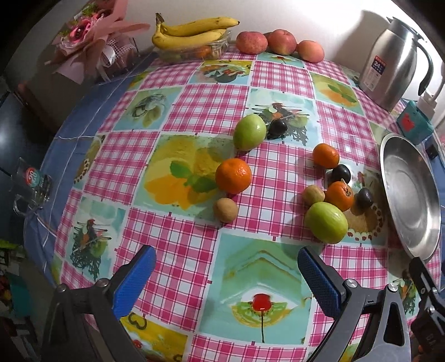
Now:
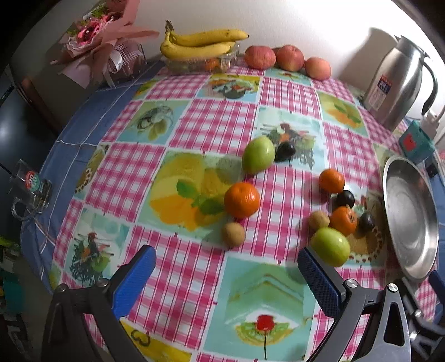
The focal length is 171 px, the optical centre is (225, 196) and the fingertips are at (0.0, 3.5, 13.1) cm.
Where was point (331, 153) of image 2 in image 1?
[325, 130]
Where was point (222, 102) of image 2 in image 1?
[214, 86]
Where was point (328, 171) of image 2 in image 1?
[322, 145]
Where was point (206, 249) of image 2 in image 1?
[199, 226]
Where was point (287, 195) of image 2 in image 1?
[280, 170]
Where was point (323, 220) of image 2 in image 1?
[317, 194]
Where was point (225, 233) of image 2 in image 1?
[217, 209]
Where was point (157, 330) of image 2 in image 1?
[153, 312]
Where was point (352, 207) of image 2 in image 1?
[349, 182]
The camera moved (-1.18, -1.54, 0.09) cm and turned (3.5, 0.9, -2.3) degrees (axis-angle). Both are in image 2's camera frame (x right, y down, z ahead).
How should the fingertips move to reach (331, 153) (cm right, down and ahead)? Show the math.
In image 1: (325, 130)
Lens distortion: too large to triangulate
Depth ≈ 23.1 cm
Right of the camera ≈ 17.0 cm
Down from the camera ≈ -6.8 cm
From the fingertips = (right, down, depth) - fingertips = (17.0, -6.8, 23.1) - (0.0, 3.5, 13.1) = (17.0, -10.3, 10.0) cm
Would closing now pinch that exact spot? no
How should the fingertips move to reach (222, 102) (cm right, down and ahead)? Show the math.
In image 1: (214, 86)
Lens distortion: too large to triangulate
Depth ≈ 28.1 cm
Right of the camera ≈ -0.5 cm
Down from the camera ≈ -17.1 cm
From the fingertips = (right, down, depth) - fingertips = (-0.5, -17.1, 28.1) - (0.0, 3.5, 13.1) = (-0.5, -20.6, 15.0) cm
Would closing now pinch that exact spot? no
